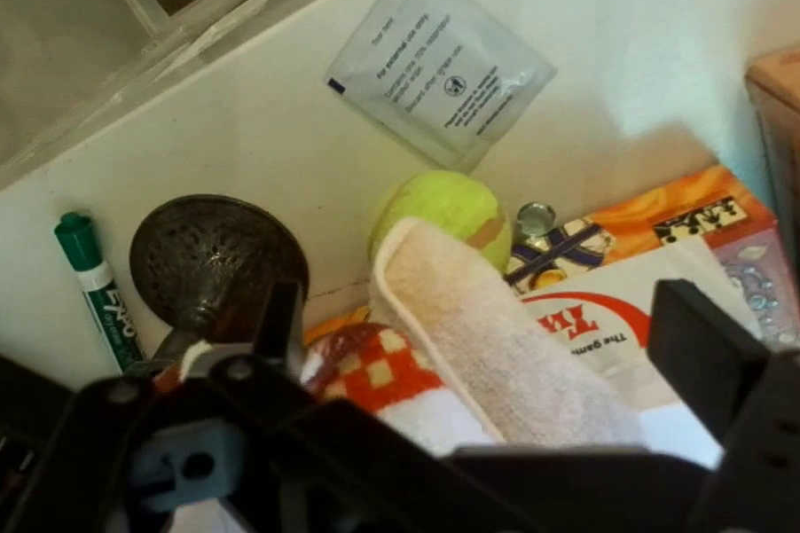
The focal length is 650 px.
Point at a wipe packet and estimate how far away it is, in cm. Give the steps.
Pixel: (443, 63)
Edges: (365, 15), (508, 129)
Size in the image = √((508 - 365)² + (129 - 15)²) = 183 px
Real size ≈ 8.0 cm
Distance from the camera = focal length × real size / size in the image = 650 × 8.0 / 183 = 28.4 cm
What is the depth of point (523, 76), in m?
0.276
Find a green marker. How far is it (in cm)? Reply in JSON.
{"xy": [96, 288], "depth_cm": 32.9}
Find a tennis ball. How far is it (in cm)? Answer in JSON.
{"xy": [446, 204], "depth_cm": 25.4}
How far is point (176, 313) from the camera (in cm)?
30.9
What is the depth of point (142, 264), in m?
0.331
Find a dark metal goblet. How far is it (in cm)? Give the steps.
Pixel: (215, 262)
Edges: (135, 287), (308, 269)
Size in the image = √((308 - 135)² + (287 - 269)²) = 174 px
Real size ≈ 9.1 cm
Distance from the camera = focal length × real size / size in the image = 650 × 9.1 / 174 = 34.0 cm
